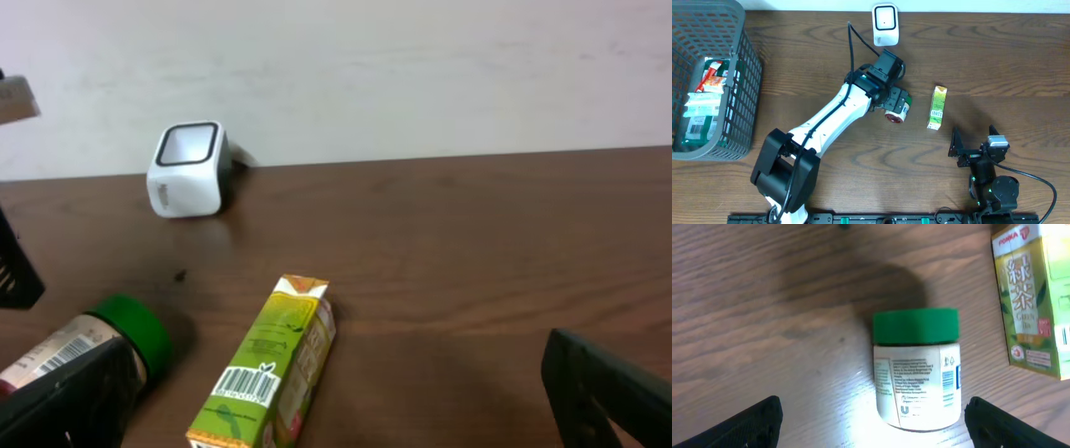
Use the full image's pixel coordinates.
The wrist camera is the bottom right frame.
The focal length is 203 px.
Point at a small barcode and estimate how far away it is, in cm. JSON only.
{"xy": [949, 376], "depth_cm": 13.6}
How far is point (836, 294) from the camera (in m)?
0.188
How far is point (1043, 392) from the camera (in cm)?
21.1
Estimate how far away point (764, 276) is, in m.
0.182
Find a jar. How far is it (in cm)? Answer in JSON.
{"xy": [916, 379], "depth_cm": 13.4}
